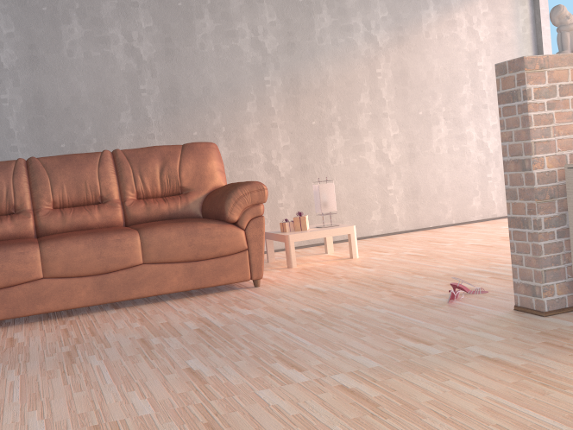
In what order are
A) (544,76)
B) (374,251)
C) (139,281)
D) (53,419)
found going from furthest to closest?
1. (374,251)
2. (139,281)
3. (544,76)
4. (53,419)

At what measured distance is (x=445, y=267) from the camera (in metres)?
4.71

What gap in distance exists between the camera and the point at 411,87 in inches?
274

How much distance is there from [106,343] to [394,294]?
147cm

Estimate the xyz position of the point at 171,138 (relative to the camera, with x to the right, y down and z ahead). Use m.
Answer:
(-0.94, -0.62, 6.27)

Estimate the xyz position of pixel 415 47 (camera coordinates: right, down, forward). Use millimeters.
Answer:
(1171, -1521, 6963)

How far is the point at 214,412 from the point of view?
234cm

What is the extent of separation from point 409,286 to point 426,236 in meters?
2.42

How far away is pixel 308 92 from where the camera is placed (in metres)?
6.64

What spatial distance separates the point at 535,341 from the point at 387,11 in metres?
4.70

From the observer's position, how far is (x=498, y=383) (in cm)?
231

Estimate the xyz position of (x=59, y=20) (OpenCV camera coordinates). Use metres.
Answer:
(-1.76, -1.50, 5.97)

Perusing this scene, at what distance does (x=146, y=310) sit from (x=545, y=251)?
2.26 metres

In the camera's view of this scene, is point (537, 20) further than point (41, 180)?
Yes

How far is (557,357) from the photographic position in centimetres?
253

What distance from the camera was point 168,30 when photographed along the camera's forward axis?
6238 mm

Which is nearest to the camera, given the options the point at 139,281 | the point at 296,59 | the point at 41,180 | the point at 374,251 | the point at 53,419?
the point at 53,419

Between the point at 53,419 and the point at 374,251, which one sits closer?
the point at 53,419

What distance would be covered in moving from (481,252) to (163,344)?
2597 millimetres

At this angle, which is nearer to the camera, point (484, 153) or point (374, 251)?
point (374, 251)

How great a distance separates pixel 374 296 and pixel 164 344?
1.18m

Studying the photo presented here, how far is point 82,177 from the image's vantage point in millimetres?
5049

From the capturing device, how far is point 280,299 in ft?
13.8
